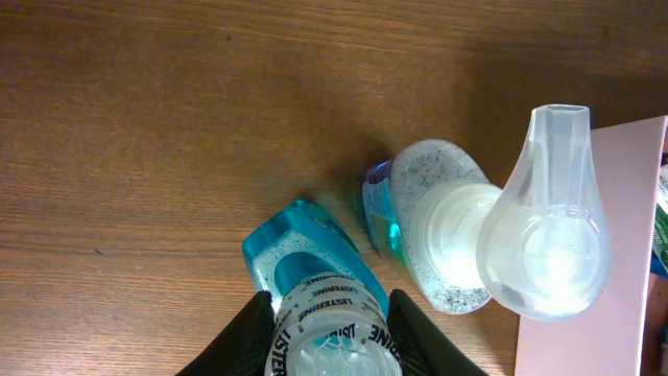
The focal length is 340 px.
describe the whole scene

Looking down at a brown wood-grain surface, with a teal-blue bottle at the bottom between two black gripper fingers. To its right is a bottle with a clear nozzle-like top. A pink box with some items in it is partly visible at the right edge.

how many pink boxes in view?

one

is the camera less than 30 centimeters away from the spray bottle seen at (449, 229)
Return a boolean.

True

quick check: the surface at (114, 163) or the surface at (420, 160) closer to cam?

The surface at (420, 160)

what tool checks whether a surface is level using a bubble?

a spirit level

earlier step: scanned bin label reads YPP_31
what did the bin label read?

The bin label read YPP_31.

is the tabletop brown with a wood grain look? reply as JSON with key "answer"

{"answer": "yes"}

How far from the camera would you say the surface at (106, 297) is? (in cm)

23.9 centimeters

